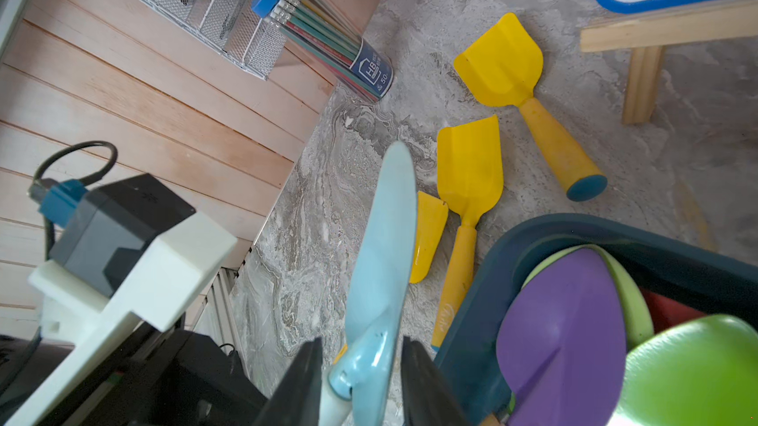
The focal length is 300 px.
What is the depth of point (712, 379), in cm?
13.0
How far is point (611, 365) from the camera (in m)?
0.16
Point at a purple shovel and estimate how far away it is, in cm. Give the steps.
Location: (563, 335)
Edges: (497, 356), (625, 338)
Size in the image = sqrt((625 - 497)^2 + (356 - 338)^2) = 129 px
Actual size: about 7.9 cm
Depth = focal length * actual size / size in the image = 300 * 7.9 / 129 = 18.4 cm
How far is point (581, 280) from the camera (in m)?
0.18
